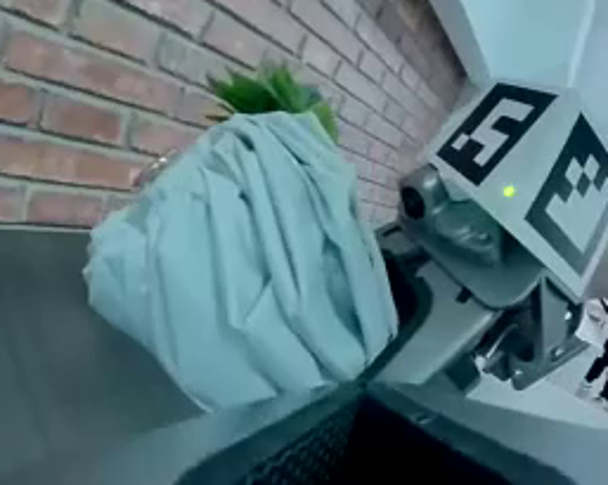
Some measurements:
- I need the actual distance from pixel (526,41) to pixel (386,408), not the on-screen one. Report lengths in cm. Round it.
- Somewhere around 148 cm.
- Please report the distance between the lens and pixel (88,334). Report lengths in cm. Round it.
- Estimated at 32 cm.
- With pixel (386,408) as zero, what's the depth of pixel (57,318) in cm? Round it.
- By about 23 cm.
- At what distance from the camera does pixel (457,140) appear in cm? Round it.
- Looks like 16 cm.
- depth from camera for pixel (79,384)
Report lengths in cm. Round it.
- 26 cm.
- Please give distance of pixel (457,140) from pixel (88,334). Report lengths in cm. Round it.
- That's roughly 35 cm.
